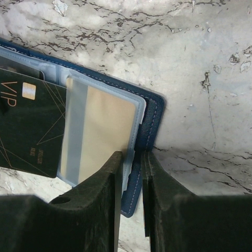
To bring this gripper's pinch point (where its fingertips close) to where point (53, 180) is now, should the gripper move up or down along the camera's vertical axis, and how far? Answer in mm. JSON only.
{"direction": "down", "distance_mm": 32}

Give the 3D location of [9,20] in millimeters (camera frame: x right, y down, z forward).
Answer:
(-82, -75, 167)

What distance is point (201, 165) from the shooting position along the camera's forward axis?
5.31 inches

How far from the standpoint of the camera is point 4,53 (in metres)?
0.17

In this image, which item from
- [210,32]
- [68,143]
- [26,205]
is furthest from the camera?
[68,143]

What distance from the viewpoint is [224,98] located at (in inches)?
4.47

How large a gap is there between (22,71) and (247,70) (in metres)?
0.14

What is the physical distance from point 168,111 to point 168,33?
0.04 meters

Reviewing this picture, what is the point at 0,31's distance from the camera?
0.577 ft

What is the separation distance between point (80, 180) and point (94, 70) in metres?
0.09

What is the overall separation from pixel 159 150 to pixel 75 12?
0.323ft

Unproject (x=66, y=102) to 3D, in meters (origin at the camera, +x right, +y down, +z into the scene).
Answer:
(-0.040, -0.016, 0.159)

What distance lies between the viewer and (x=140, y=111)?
0.451ft

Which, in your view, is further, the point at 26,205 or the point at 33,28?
the point at 33,28

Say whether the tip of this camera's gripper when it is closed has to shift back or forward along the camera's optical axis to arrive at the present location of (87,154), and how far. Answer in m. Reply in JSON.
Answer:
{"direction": "forward", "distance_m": 0.019}

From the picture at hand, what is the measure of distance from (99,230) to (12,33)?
0.529ft

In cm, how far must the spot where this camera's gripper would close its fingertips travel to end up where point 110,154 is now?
1.8

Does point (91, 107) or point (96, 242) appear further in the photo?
point (91, 107)

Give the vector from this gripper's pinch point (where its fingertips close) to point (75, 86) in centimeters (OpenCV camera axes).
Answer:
(-3.8, -4.5, 0.3)

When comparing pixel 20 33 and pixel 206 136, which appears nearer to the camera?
pixel 206 136

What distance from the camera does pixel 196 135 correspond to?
0.424 feet

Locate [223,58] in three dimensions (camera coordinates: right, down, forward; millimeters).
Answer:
(47, -33, 107)

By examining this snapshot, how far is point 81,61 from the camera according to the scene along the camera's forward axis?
0.15 metres

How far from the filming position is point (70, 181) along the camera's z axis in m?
0.19

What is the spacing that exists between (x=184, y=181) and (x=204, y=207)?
4.70 inches

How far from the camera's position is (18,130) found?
0.571 ft

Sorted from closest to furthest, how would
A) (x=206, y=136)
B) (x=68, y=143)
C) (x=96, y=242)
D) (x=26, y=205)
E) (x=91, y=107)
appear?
1. (x=26, y=205)
2. (x=96, y=242)
3. (x=206, y=136)
4. (x=91, y=107)
5. (x=68, y=143)
